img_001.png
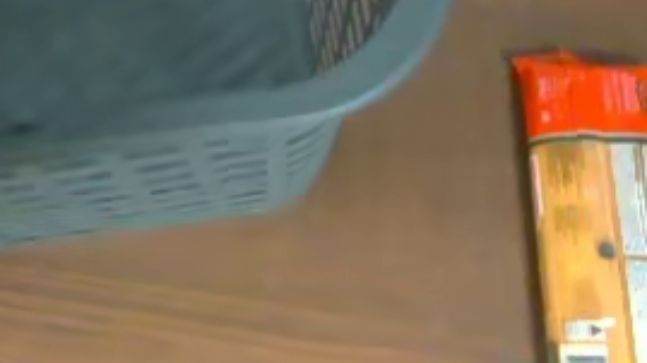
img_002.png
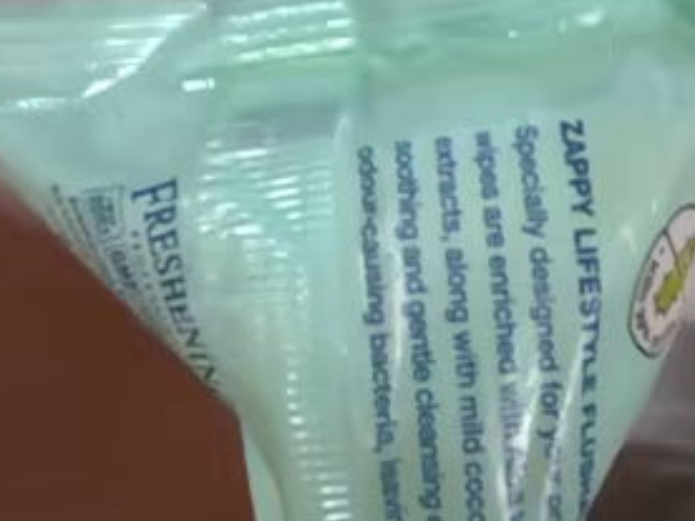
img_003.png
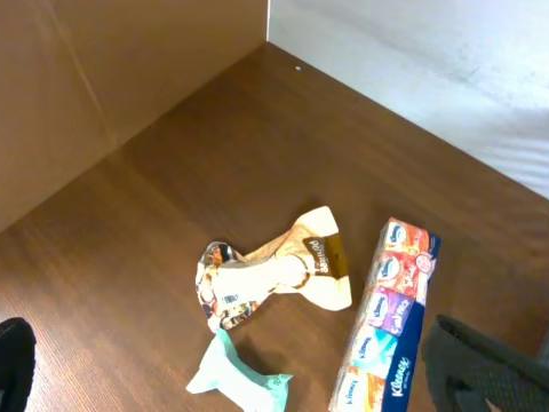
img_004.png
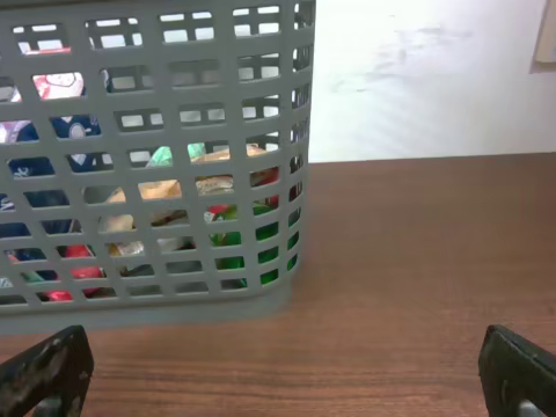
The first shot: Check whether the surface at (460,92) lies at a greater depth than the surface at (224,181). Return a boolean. true
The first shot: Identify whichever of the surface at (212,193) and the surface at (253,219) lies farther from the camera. surface at (253,219)
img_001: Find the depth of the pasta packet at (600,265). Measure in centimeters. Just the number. 51.1
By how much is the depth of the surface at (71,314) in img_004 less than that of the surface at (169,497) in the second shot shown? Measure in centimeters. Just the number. 21.1
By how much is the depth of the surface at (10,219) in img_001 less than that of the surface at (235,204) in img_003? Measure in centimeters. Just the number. 19.5
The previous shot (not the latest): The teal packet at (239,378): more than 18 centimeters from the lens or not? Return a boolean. true
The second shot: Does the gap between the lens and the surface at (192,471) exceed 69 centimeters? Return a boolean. false
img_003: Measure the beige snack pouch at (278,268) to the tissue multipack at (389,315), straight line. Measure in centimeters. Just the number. 15.3
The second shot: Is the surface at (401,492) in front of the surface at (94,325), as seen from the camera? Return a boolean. true
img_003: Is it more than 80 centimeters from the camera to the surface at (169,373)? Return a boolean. false
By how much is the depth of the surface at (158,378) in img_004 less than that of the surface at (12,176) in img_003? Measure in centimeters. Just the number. 24.1
